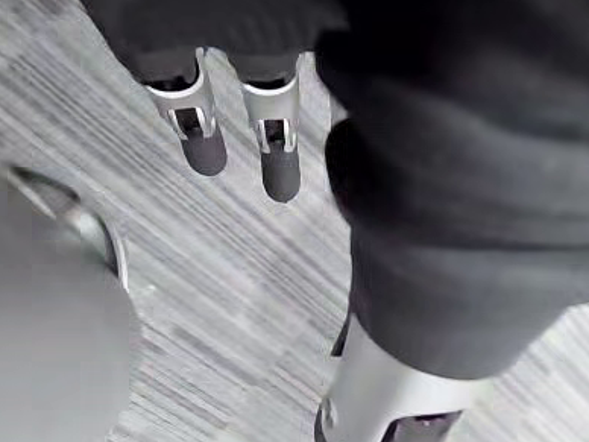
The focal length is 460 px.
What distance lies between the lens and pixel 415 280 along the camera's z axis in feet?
0.23

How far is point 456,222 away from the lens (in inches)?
2.61

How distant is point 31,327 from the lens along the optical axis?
0.481 ft

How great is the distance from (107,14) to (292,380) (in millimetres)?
556

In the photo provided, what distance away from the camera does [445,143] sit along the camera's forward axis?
0.06 meters

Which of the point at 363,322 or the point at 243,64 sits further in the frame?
the point at 243,64

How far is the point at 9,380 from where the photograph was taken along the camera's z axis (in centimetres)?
13.1

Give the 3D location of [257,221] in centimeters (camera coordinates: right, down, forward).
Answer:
(-4.7, 0.2, 56.9)

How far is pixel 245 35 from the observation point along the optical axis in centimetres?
9.7

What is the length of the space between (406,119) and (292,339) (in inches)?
21.95

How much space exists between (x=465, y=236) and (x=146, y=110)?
494 millimetres

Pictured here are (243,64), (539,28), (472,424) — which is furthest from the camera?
(472,424)

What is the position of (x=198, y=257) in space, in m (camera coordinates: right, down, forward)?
(-0.113, 0.045, 0.543)

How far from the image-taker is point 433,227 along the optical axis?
67 mm

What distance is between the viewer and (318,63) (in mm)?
75

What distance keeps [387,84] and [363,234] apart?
0.077ft

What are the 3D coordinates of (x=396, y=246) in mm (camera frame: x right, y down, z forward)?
(15, 4, 69)

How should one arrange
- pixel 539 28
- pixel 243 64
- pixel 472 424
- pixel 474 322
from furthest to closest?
pixel 472 424 > pixel 243 64 > pixel 474 322 > pixel 539 28

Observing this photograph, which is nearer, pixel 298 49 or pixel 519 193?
pixel 519 193

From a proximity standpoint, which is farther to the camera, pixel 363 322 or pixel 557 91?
pixel 363 322

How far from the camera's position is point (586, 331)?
762mm
